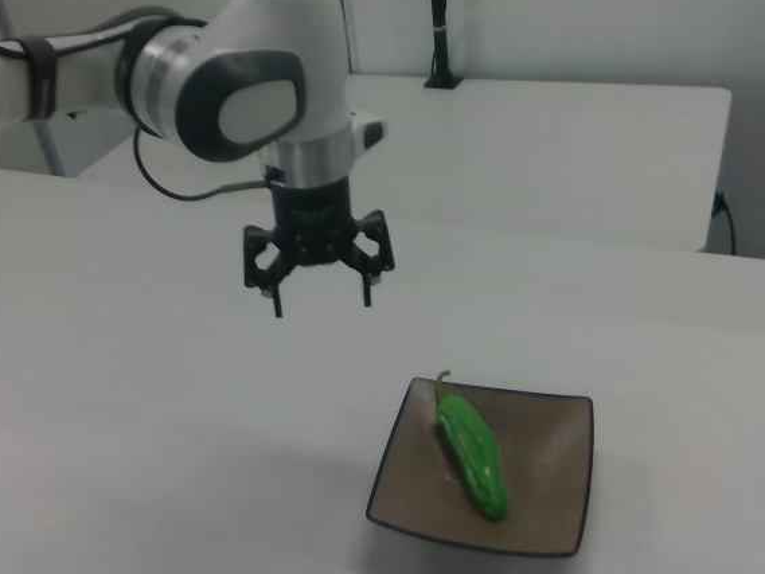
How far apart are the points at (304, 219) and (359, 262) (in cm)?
8.7
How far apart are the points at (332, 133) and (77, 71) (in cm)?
21.4
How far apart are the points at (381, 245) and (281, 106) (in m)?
0.215
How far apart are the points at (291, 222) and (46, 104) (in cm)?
23.6
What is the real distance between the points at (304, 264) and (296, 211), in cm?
7.9
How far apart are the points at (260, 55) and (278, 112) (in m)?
0.045
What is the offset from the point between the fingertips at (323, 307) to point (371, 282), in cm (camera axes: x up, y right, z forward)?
2.6, 5.0, -2.0
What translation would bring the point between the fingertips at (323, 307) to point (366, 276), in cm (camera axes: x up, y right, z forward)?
3.3, 4.4, -3.2
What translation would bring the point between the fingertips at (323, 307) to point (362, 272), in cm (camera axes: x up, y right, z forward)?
3.8, 4.0, -3.6
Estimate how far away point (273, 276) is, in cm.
81.1
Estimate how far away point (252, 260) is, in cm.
79.7
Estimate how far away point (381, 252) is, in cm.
80.7
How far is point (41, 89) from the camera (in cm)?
63.3
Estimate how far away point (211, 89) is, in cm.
60.3
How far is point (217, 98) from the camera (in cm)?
60.4
